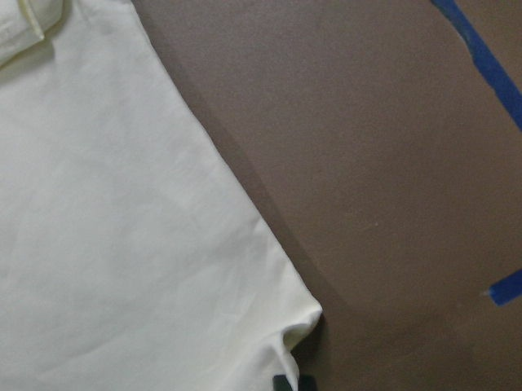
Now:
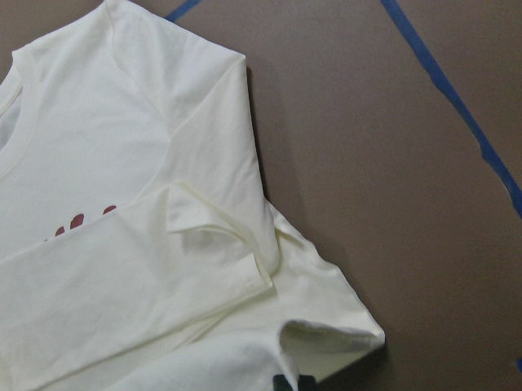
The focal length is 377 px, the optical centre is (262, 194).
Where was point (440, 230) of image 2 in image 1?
[377, 106]
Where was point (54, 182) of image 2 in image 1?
out of view
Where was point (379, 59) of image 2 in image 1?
out of view
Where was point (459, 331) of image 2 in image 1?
[410, 254]
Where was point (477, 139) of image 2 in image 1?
out of view
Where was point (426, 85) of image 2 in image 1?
out of view
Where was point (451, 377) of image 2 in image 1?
[402, 327]
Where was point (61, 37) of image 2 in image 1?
out of view
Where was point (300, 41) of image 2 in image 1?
out of view
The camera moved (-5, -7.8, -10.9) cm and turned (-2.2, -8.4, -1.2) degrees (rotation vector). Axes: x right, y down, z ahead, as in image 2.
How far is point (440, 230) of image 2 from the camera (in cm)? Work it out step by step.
In image 1: (377, 106)
Lens distortion: small
Corrected for the turn = (377, 106) rotated by (2.2, 8.4, 1.2) degrees = (444, 88)
Parallax in y = 88 - 230 = -142 px
Pixels from centre = 88 - 194 = -106 px
Depth = (focal length · move down - pixels from centre · move ahead) / parallax = (377 · (-7.8) - (-106) · (-10.9)) / (-142) = (-2940.6 - 1155.4) / (-142) = -4096 / (-142) = 28.8 cm
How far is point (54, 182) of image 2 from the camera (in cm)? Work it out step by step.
In image 1: out of view, so can't triangulate
Depth ≈ 39.4 cm
